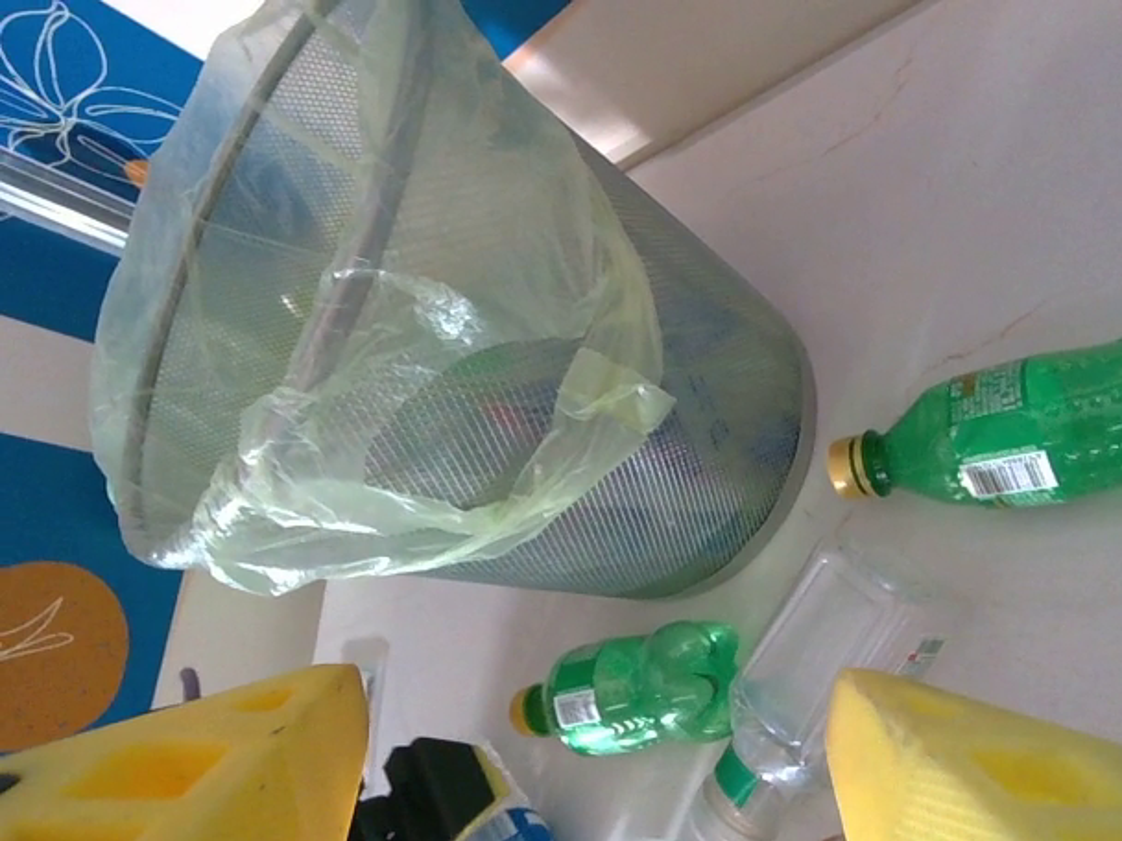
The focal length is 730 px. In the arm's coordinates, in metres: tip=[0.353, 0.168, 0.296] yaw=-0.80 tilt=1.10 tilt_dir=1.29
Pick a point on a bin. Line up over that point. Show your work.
Bin: at (609, 369)
Going straight down, the gripper lands at: (1108, 746)
Gap right in the image ≈ -0.094 m
Gap up in the image ≈ 0.130 m
Image right, in the arm's axes = (cos(yaw), sin(yaw)) = (cos(-0.80), sin(-0.80)) = (0.697, -0.717)
Image up, in the arm's axes = (-sin(yaw), cos(yaw)) = (0.717, 0.697)
Move = gap right × image right + gap up × image up = -0.094 × (0.697, -0.717) + 0.130 × (0.717, 0.697) = (0.028, 0.158) m
Goal = tip + move = (0.353, 0.168) + (0.028, 0.158) = (0.381, 0.326) m
Distance to move = √(0.028² + 0.158²) = 0.160 m
Lined up already (within 0.02 m)? 0.160 ≥ 0.02, so no
